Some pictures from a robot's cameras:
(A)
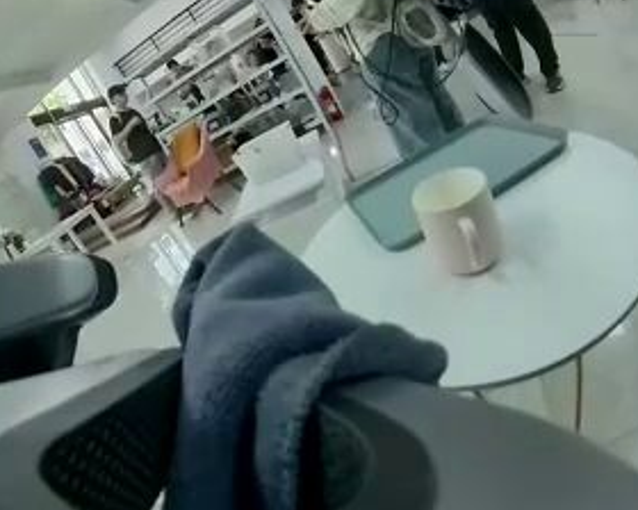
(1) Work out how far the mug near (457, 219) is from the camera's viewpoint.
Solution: 13.8in
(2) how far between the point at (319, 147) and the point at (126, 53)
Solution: 134.0in
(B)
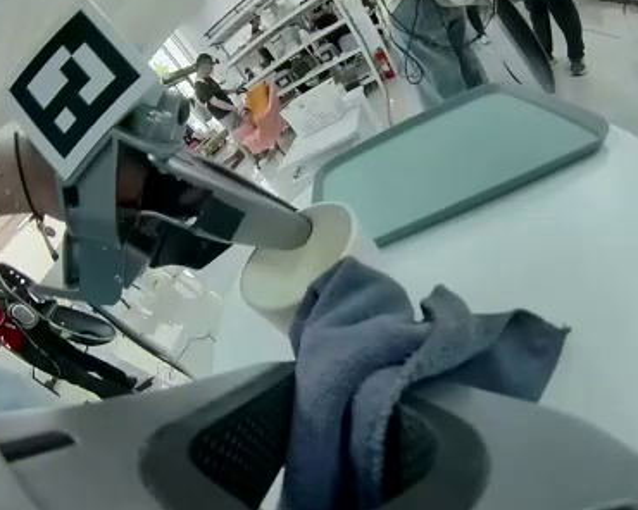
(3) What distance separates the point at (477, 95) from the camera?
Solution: 12.9in
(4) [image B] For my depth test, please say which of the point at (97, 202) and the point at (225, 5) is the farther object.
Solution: The point at (225, 5)
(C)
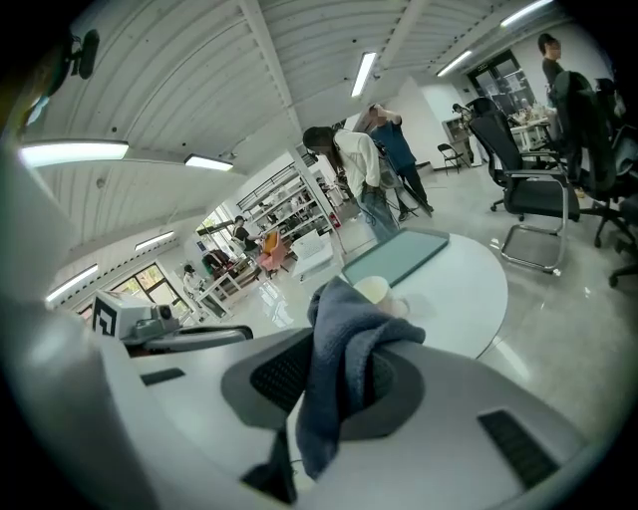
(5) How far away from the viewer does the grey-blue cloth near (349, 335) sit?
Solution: 3.0in
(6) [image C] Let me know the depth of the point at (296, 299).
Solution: 81.9in
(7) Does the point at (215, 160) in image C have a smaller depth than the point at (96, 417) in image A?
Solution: No
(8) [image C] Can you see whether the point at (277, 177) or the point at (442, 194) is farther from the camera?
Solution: The point at (277, 177)
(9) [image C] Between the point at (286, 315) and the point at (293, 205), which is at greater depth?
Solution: The point at (293, 205)
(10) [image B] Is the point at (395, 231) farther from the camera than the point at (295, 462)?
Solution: Yes
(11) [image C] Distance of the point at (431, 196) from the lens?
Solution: 89.9in
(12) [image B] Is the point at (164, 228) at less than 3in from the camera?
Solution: No
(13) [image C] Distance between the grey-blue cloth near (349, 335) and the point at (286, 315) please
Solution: 79.5in
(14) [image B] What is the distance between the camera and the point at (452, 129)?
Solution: 12.3in
